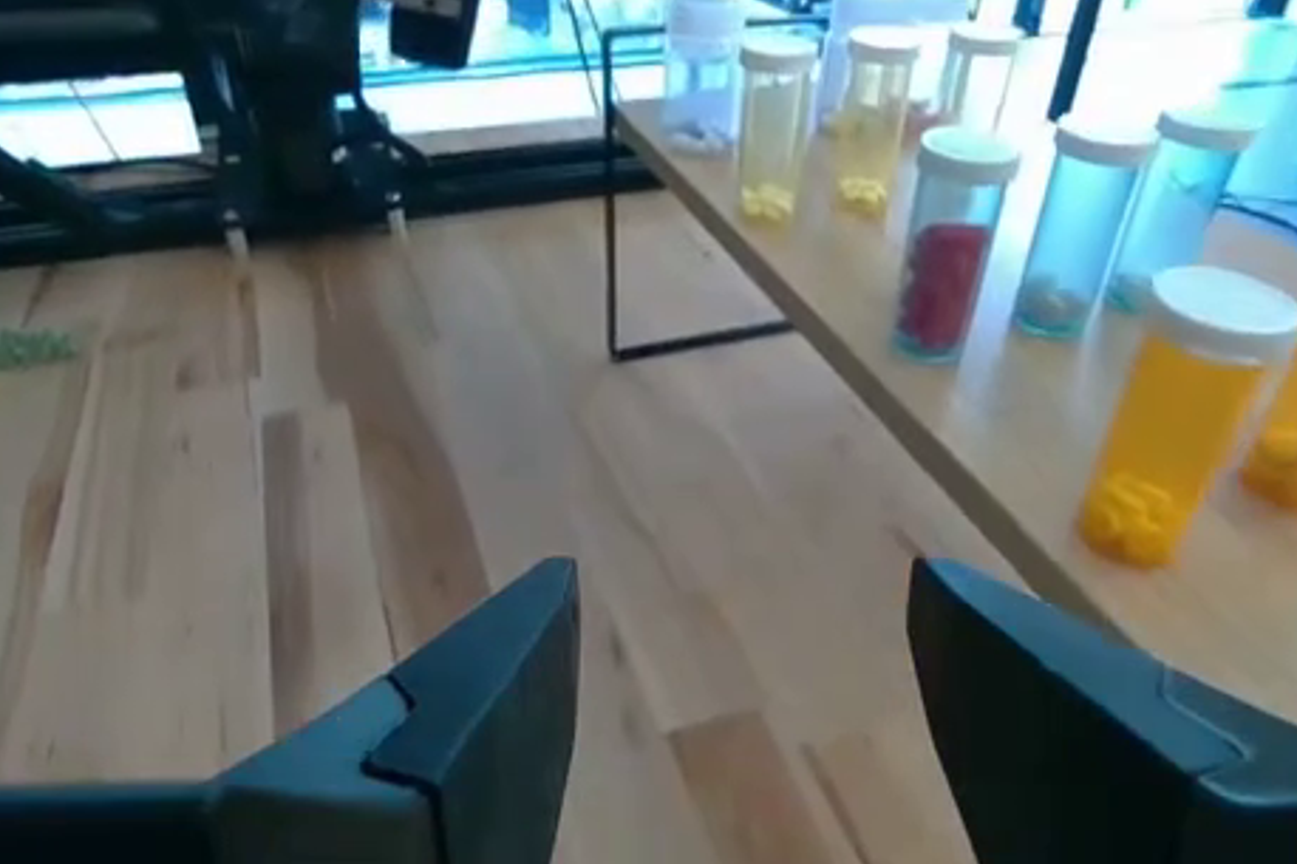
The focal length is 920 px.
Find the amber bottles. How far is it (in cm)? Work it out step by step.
Location: (1176, 403)
Endpoints: (1100, 554), (1240, 275)
Span in pixels = √((1240 - 1100)² + (554 - 275)²) = 312 px
Actual span ≈ 6.5 cm
Depth = focal length × actual span / span in pixels = 920 × 6.5 / 312 = 19.2 cm
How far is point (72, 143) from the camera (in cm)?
76.4
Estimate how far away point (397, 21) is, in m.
0.460
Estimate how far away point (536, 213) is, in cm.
68.5
